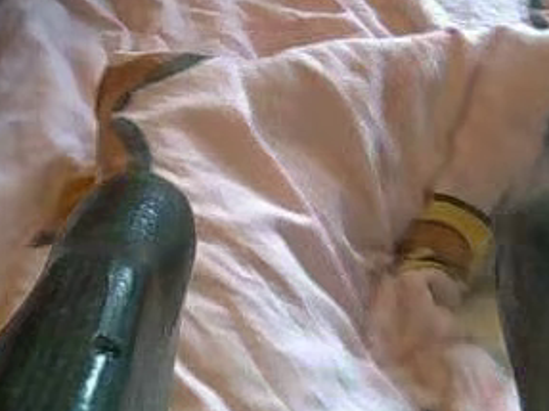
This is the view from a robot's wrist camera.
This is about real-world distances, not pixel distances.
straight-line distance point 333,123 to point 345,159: 18 millimeters
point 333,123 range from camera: 363 millimeters
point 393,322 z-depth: 360 millimeters
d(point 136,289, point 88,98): 377 millimeters
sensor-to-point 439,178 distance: 380 millimeters
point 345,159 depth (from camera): 362 millimeters
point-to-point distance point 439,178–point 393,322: 75 millimeters
